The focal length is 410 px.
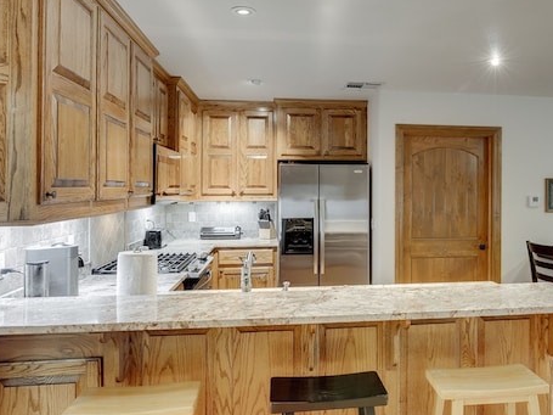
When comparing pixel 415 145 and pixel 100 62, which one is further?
pixel 415 145

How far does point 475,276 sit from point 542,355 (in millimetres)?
2395

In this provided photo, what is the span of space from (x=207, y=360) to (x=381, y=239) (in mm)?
2505

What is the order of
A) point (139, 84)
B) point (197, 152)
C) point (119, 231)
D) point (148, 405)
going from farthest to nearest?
point (197, 152) > point (119, 231) > point (139, 84) > point (148, 405)

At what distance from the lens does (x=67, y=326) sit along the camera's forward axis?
1480mm

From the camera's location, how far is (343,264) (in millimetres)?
4036

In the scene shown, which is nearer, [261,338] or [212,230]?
[261,338]

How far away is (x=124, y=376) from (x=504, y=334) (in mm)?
1635

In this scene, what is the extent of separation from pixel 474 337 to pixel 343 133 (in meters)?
2.95

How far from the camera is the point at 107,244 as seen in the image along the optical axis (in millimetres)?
3242

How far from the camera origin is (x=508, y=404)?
5.13 feet

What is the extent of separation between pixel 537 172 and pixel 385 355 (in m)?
3.24

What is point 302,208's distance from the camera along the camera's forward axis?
4.07m

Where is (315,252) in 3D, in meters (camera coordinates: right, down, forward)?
(0.39, 0.44, 4.05)

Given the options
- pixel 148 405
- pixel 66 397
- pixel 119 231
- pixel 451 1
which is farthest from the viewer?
pixel 119 231

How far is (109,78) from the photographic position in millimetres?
2249

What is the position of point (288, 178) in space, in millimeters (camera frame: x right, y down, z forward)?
(130, -288, 4096)

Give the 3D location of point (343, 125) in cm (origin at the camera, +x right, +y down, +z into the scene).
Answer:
(72, -87, 437)

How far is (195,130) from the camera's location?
4400 millimetres

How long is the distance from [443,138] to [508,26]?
172cm

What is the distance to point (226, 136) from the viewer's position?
453 cm

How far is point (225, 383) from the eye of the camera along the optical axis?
5.65 feet

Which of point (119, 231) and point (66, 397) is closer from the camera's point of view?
point (66, 397)
